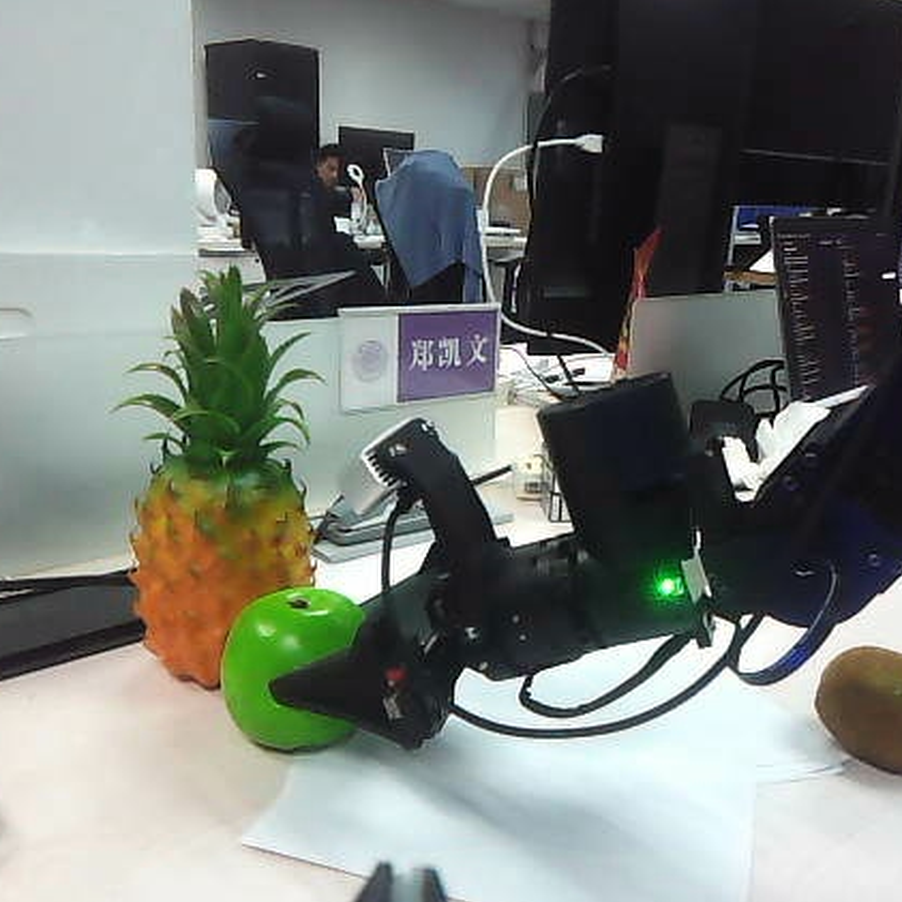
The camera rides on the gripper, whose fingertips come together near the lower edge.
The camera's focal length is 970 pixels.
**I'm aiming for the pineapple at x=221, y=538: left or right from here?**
That's left.

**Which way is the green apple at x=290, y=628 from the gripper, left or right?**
Left, I think.

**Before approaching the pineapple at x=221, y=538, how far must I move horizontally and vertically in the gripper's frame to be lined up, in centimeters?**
The gripper should go 13.9 cm left and 18.7 cm down.

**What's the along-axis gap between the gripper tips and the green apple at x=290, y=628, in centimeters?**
Roughly 31.5 cm ahead of the tips.

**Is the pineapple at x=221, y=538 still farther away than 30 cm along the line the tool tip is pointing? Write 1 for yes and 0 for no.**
1

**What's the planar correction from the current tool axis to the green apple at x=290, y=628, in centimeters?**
You'd move 9.6 cm left and 20.7 cm down.

